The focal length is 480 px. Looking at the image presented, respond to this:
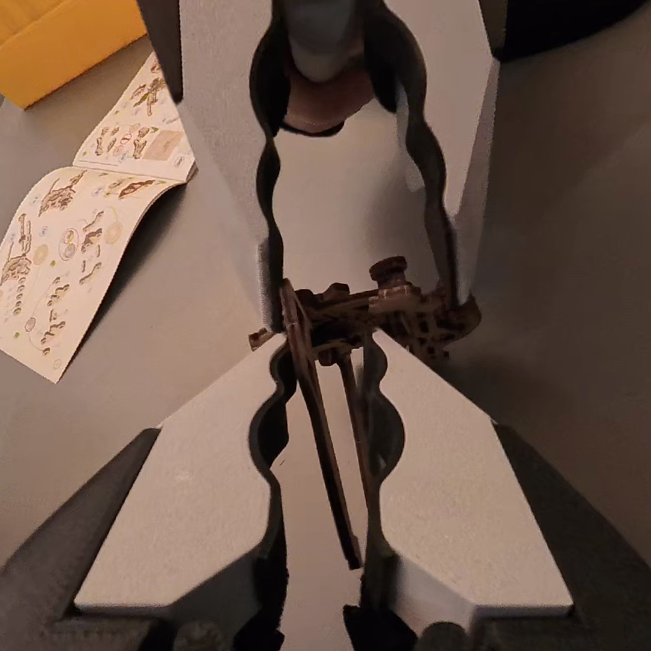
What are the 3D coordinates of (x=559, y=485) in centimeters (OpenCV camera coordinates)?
(4.0, 2.8, 7.8)

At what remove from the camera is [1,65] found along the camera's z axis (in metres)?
0.46

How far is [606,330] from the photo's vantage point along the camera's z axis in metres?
0.17

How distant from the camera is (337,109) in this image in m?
0.20

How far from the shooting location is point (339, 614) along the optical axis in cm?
15.6

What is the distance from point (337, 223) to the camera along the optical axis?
25.1 centimetres

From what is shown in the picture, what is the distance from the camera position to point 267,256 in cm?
12.9

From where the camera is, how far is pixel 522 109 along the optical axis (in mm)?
236

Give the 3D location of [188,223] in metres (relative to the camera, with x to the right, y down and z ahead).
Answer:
(-0.084, -0.060, 0.303)

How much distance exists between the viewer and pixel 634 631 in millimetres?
55

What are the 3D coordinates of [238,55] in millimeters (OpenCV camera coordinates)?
(-23, -69, 134)

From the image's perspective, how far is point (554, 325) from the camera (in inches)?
7.00
